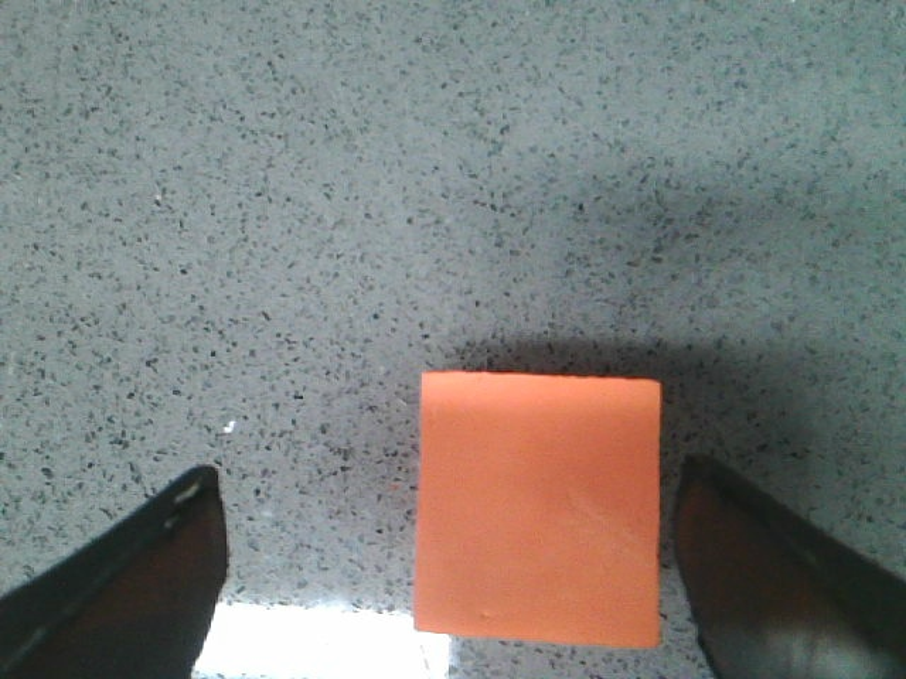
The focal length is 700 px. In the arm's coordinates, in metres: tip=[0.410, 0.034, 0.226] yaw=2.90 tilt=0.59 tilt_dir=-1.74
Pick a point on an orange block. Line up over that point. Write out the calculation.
Orange block: at (540, 491)
Going straight down, the gripper lands at: (477, 505)
Gap right in the picture ~ 0.016 m
Gap up in the picture ~ 0.003 m
Picture right, in the arm's axes = (cos(yaw), sin(yaw)) = (cos(2.90), sin(2.90)) = (-0.971, 0.239)
Picture up, in the arm's axes = (-sin(yaw), cos(yaw)) = (-0.239, -0.971)
Move = gap right * picture right + gap up * picture up = 0.016 * (-0.971, 0.239) + 0.003 * (-0.239, -0.971) = (-0.016, 0.001) m
Target = tip + move = (0.410, 0.034) + (-0.016, 0.001) = (0.394, 0.035) m
Length of the move = sqrt((-0.016)**2 + 0.001**2) = 0.016 m
Lined up before the move (within 0.02 m)? 0.016 < 0.02, so yes
